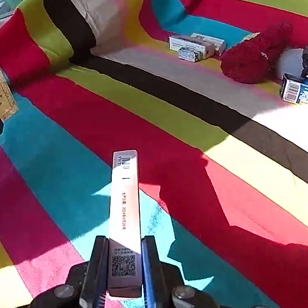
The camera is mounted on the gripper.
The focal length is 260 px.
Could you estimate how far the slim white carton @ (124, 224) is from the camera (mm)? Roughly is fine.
About 128 mm

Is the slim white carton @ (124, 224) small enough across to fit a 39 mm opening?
Yes

